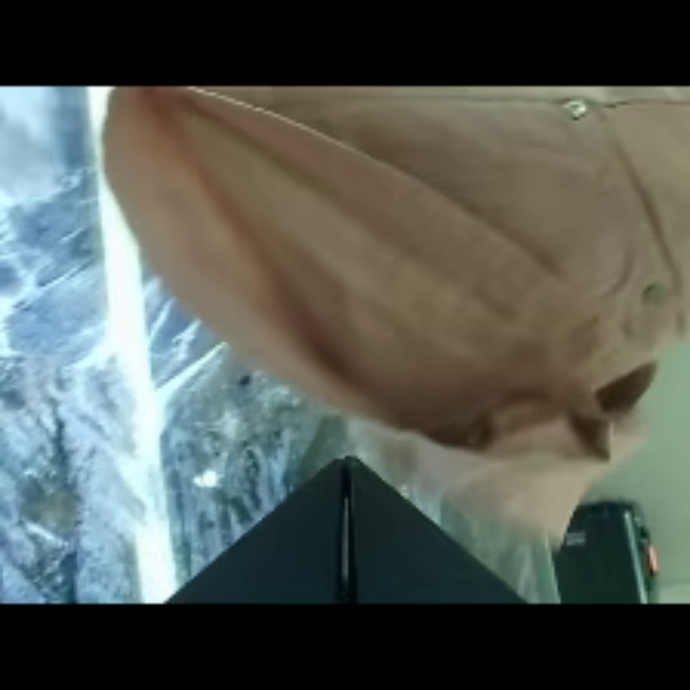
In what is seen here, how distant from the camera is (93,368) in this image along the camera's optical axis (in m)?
0.45

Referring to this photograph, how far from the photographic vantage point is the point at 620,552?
186.0 centimetres

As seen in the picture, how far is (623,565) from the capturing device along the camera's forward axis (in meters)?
1.86

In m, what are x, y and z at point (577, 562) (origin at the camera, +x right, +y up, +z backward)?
(0.664, -0.532, -1.919)

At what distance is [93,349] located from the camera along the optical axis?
17.76 inches

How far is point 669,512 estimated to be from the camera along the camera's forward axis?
1.89 metres

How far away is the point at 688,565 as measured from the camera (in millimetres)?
1855

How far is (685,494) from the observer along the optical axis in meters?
1.87

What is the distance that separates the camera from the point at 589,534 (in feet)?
6.25

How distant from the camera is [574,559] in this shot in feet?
6.31
